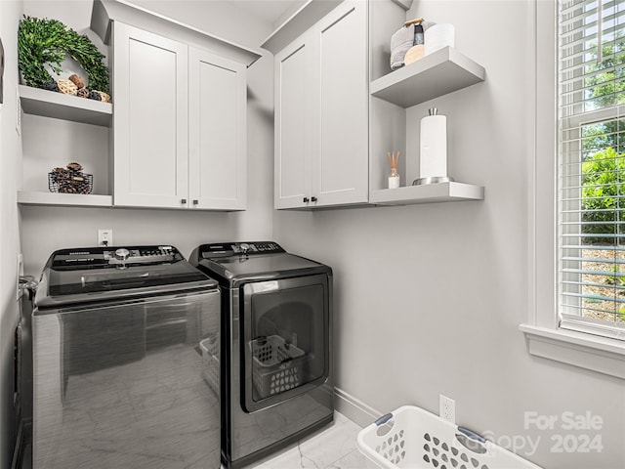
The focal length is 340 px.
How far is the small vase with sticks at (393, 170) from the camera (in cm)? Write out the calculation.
Edge pixels: (393, 151), (393, 188)
Physical span ≈ 17.9 cm
Span in pixels = 188 - 151 = 37 px
Distance = focal length × physical span / span in pixels = 340 × 17.9 / 37 = 164.5 cm
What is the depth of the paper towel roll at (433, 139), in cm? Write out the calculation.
Edge pixels: (433, 108), (433, 178)
Physical span ≈ 30.5 cm
Span in pixels = 178 - 108 = 70 px
Distance = focal length × physical span / span in pixels = 340 × 30.5 / 70 = 148.1 cm
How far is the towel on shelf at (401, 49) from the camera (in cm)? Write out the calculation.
Edge pixels: (403, 25), (399, 67)
Physical span ≈ 19.5 cm
Span in pixels = √((403 - 399)² + (67 - 25)²) = 42 px
Distance = focal length × physical span / span in pixels = 340 × 19.5 / 42 = 157.9 cm
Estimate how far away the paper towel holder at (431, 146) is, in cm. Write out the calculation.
Edge pixels: (429, 108), (433, 184)
Physical span ≈ 32.3 cm
Span in pixels = √((433 - 429)² + (184 - 108)²) = 76 px
Distance = focal length × physical span / span in pixels = 340 × 32.3 / 76 = 144.5 cm
